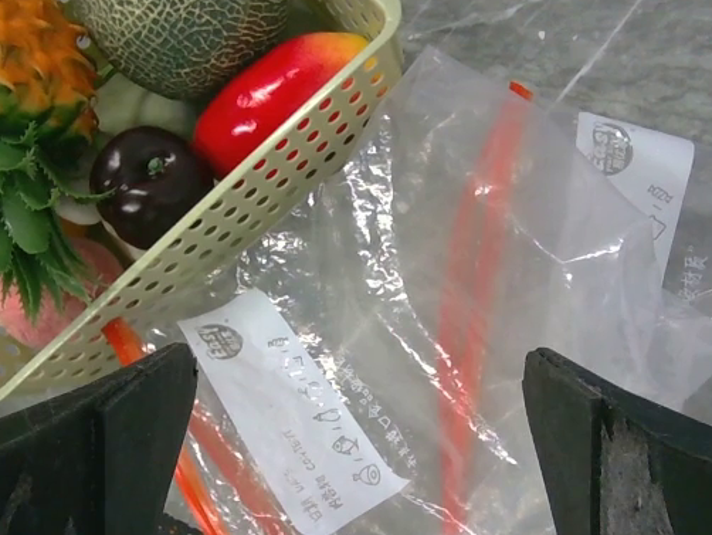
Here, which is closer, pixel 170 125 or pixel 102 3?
pixel 102 3

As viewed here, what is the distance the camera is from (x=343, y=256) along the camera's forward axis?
0.313m

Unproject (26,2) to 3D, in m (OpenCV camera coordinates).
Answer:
(-0.161, -0.129, 0.282)

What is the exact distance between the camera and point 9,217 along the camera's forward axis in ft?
0.841

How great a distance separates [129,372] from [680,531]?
104 mm

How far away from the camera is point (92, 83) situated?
1.002 ft

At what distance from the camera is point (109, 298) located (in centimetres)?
28.0

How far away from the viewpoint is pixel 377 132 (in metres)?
0.305

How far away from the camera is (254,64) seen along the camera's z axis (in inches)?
12.13

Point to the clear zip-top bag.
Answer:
(539, 266)

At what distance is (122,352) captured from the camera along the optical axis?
0.972 ft

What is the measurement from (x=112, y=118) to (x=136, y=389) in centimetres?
29.3

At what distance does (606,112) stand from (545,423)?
24.3 cm

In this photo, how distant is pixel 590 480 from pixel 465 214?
0.200 m

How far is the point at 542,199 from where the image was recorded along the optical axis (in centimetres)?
27.2

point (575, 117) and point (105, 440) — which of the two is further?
point (575, 117)

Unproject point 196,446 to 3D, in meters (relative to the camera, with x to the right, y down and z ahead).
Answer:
(-0.079, 0.089, 0.277)

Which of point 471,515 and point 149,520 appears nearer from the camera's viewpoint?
point 149,520
